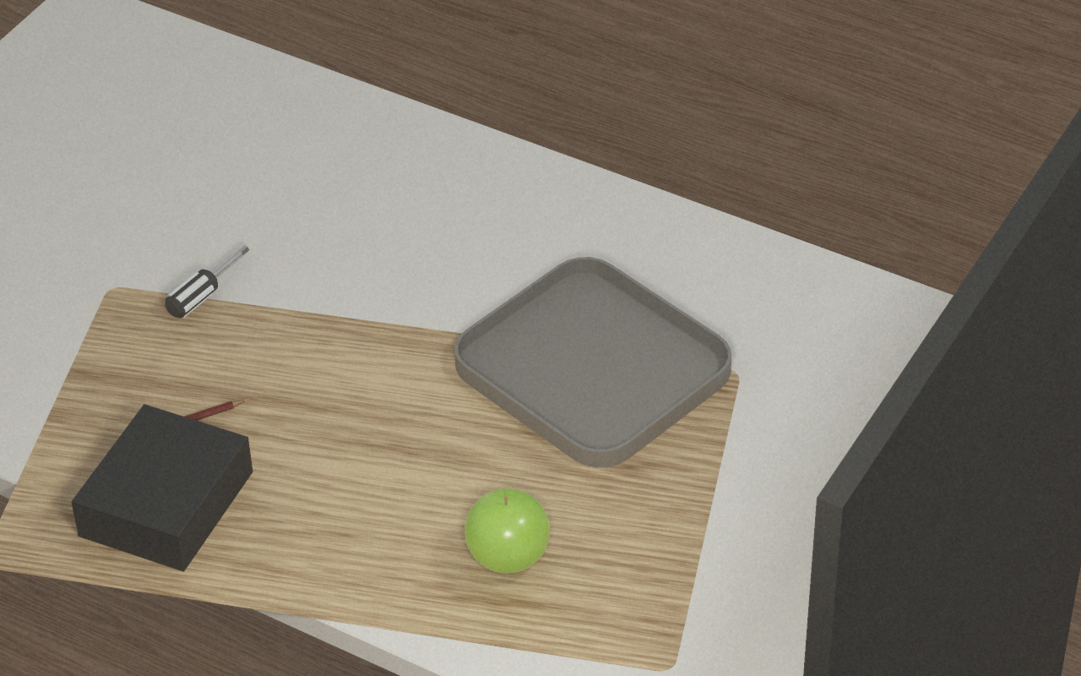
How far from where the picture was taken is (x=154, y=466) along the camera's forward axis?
2477 millimetres

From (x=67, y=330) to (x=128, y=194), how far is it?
0.199 meters

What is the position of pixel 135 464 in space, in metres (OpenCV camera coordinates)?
(-0.360, 0.112, 2.479)

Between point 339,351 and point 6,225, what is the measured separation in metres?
0.390

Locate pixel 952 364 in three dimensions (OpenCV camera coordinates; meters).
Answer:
(0.307, 0.020, 2.076)

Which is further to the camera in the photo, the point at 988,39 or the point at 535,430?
the point at 988,39

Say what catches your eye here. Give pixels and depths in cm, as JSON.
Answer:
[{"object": "box", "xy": [162, 487], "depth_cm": 245.9}]

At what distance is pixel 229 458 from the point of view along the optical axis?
2482 mm

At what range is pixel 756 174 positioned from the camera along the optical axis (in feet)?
12.524

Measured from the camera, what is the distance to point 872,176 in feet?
12.501

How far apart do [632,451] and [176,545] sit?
422mm

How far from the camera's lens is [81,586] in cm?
331.1

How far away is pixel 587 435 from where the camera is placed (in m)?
2.556

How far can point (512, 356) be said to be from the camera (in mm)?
2631

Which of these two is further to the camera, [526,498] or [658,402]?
[658,402]

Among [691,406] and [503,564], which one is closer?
[503,564]

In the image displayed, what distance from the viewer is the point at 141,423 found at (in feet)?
8.250

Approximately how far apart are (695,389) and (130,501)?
527 mm
